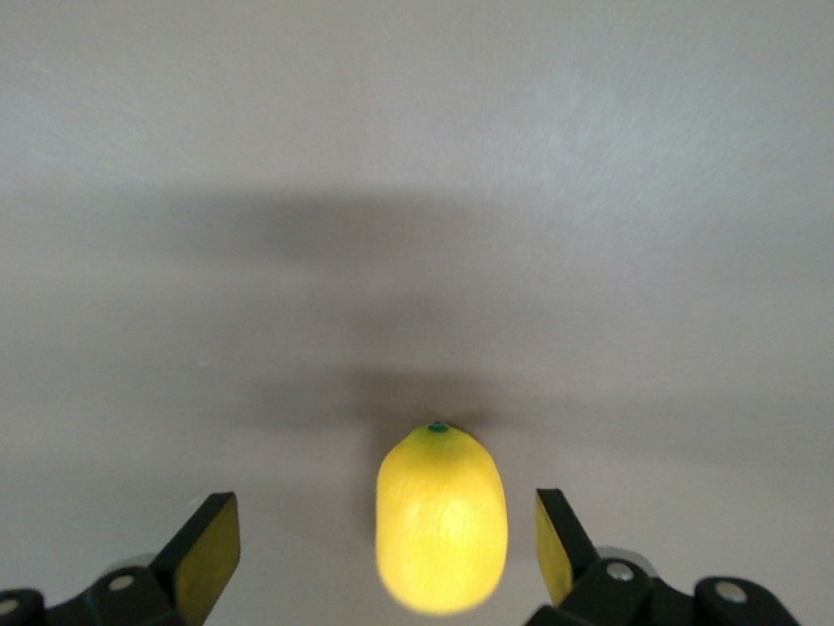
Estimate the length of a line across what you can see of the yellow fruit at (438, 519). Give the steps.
Real size ≈ 5.4 cm
Endpoints: (377, 519), (506, 519)
Size in pixels = 506 - 377 = 129 px
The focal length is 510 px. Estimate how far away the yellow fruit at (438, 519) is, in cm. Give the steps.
Depth = focal length * real size / size in pixels = 510 * 5.4 / 129 = 21.3 cm
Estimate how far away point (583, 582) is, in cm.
10.2
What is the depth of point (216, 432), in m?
0.263
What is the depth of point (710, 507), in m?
0.250
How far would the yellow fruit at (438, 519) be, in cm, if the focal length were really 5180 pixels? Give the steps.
Depth = focal length * real size / size in pixels = 5180 * 5.4 / 129 = 216.8 cm
